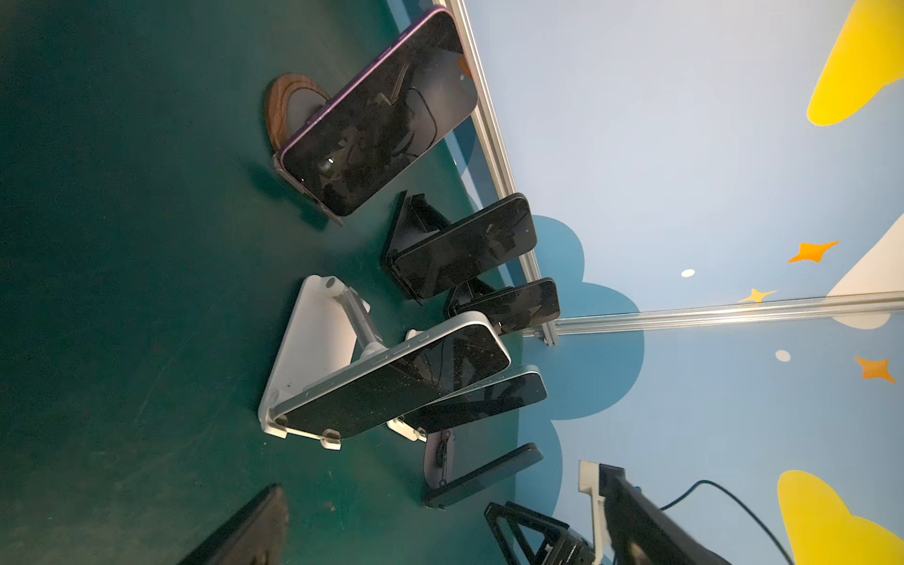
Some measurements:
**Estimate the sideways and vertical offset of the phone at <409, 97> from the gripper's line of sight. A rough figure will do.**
1 inch left, then 4 inches up

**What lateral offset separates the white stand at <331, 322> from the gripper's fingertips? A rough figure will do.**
4 inches left

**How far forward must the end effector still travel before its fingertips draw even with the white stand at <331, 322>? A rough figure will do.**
6 inches

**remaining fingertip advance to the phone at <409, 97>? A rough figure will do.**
7 inches

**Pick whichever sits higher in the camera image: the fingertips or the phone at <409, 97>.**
the phone at <409, 97>

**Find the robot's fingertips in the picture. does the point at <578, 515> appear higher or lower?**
lower

